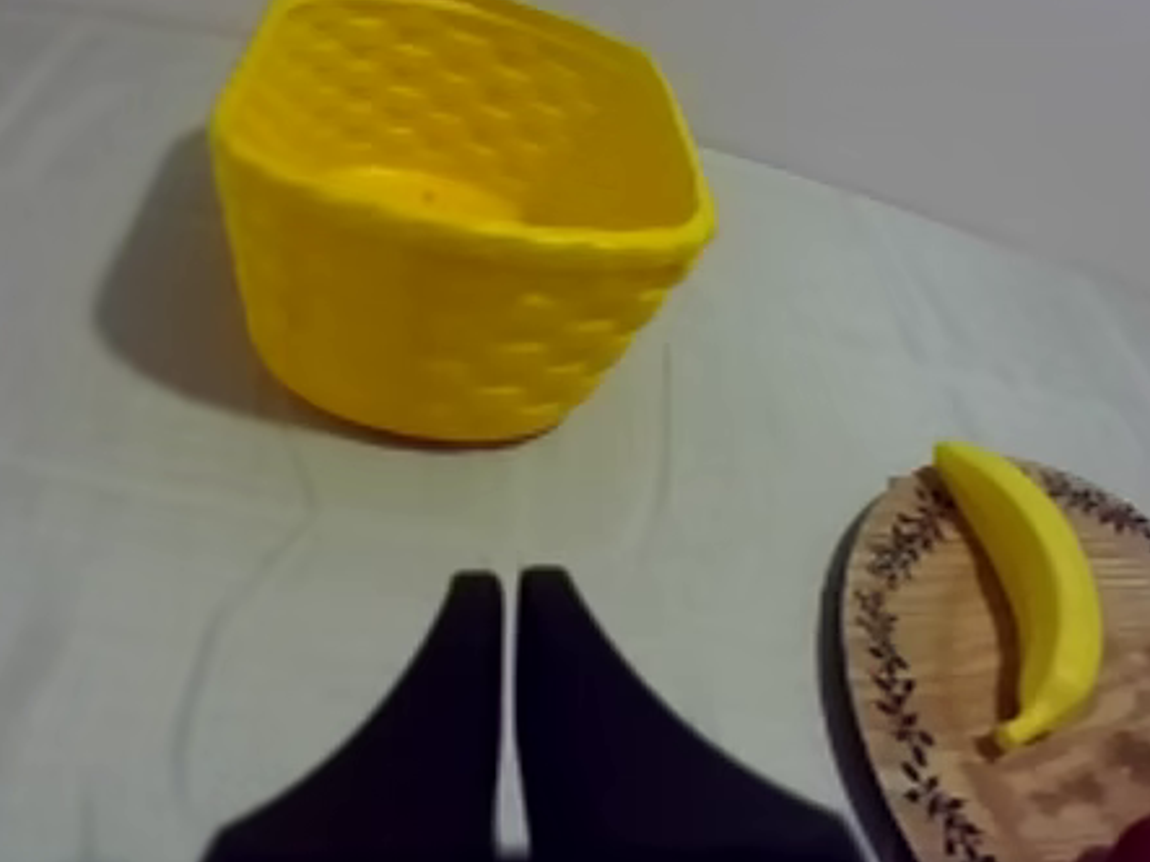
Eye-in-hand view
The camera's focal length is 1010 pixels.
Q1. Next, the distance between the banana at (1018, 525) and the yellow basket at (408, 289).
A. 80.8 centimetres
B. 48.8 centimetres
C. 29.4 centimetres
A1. C

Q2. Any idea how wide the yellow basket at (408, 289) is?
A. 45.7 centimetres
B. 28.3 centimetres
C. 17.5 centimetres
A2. C

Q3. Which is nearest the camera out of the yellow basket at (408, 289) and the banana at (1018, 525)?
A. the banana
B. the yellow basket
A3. B

